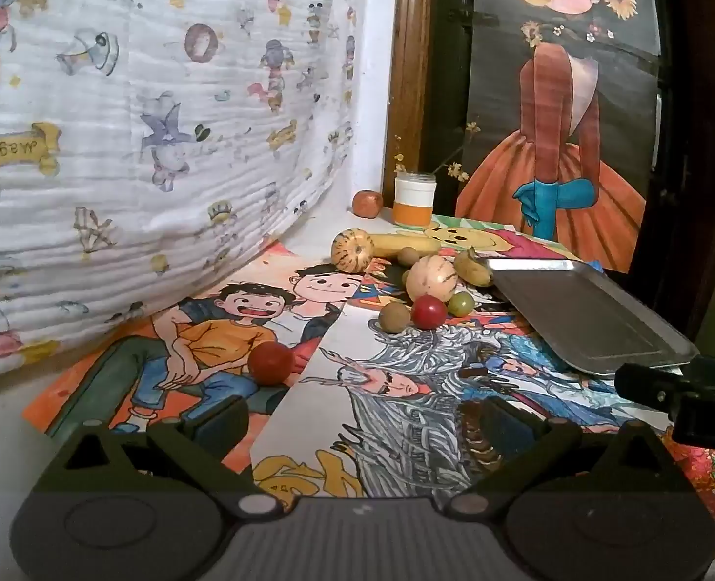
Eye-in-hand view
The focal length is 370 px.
The range from the camera to the spot at (395, 413) is 21.0 centimeters.
The real-world distance between the spot at (73, 217) and the red tomato at (271, 362) is approximately 15.9 centimeters.
In this image, the depth of the red tomato at (271, 362) is roughly 22.5 centimeters.
The depth of the spot at (73, 217) is 16.5 centimeters.
The spot at (652, 335) and the spot at (345, 76) sit about 61.0 centimeters from each other.
